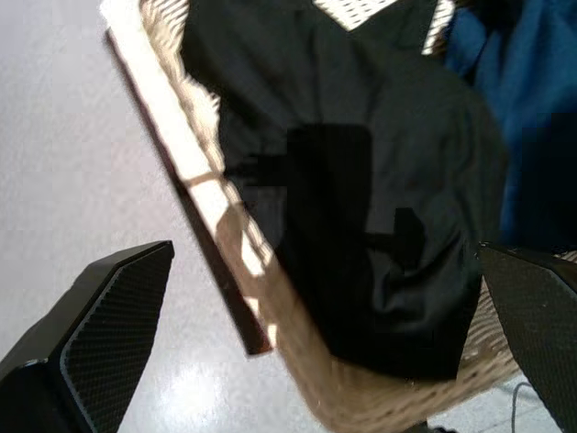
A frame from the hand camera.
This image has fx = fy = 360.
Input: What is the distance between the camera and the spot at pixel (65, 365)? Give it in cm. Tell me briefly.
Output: The spot at pixel (65, 365) appears at a camera distance of 6.3 cm.
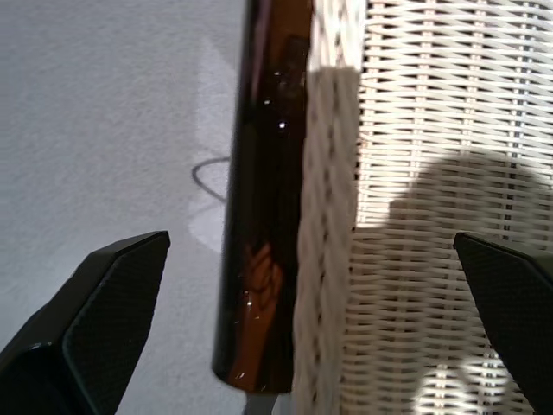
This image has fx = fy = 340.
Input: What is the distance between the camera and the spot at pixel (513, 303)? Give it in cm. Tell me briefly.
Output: The spot at pixel (513, 303) appears at a camera distance of 7.8 cm.
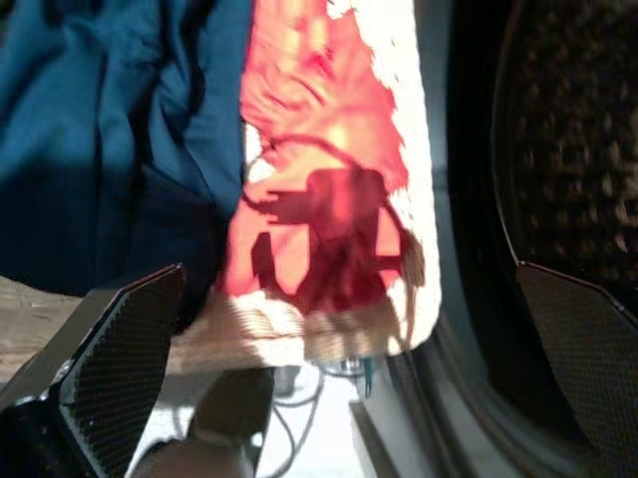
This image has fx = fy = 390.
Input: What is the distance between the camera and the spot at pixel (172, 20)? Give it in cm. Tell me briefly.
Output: The spot at pixel (172, 20) appears at a camera distance of 25.2 cm.
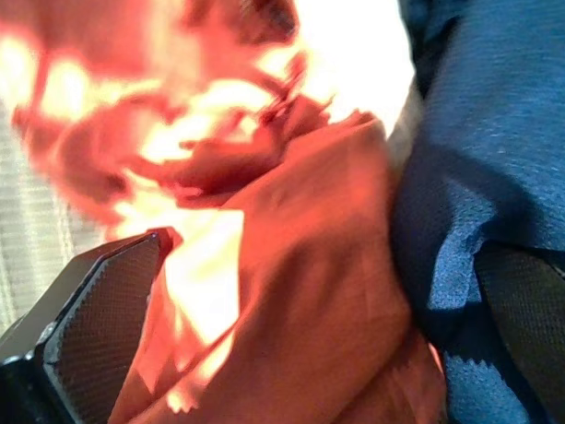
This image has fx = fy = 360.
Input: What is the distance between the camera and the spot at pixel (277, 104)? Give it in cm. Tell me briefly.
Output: The spot at pixel (277, 104) appears at a camera distance of 12.6 cm.
